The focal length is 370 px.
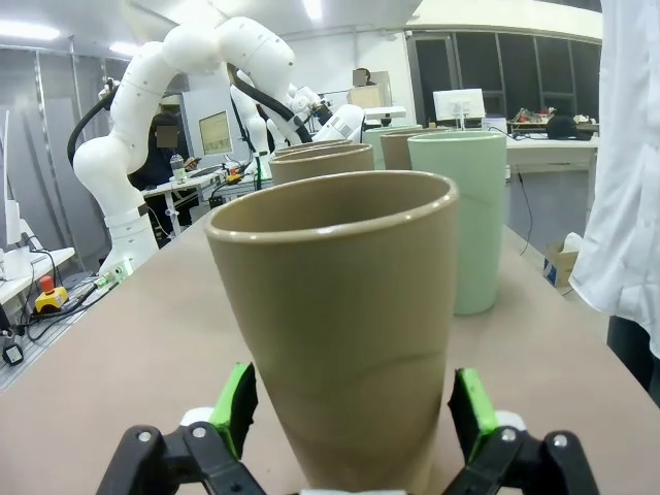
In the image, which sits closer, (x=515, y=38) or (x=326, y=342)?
(x=326, y=342)

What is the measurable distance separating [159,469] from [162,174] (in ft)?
10.090

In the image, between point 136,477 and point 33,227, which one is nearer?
point 136,477

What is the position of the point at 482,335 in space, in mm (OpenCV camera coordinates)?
(132, 65, 297)

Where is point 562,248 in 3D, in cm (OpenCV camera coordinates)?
(149.8, -8.1, 205.3)

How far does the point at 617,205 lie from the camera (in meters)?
0.414

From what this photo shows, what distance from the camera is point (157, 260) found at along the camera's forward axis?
2.110 ft

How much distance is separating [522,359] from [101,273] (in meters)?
0.966

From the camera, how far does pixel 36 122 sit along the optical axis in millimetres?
2779

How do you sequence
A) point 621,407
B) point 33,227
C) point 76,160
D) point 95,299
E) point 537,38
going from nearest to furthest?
point 621,407, point 76,160, point 95,299, point 33,227, point 537,38

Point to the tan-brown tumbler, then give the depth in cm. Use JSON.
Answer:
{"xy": [340, 310], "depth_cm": 9.9}

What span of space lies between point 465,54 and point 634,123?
6294 millimetres

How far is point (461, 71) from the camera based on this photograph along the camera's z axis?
5.494 meters

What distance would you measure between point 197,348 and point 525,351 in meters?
0.302

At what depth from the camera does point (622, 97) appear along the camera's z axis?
366mm

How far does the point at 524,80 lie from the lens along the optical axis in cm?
533.7

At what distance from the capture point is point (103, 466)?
0.667ft

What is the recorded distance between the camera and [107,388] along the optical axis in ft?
0.964
